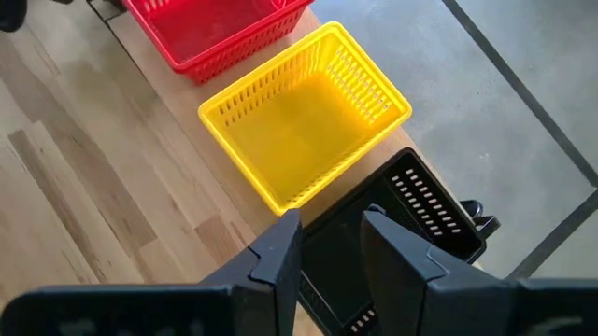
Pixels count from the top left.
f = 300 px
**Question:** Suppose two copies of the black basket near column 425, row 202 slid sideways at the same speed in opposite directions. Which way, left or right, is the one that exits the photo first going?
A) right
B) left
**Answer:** A)

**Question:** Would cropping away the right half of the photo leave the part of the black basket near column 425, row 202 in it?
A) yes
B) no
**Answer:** B)

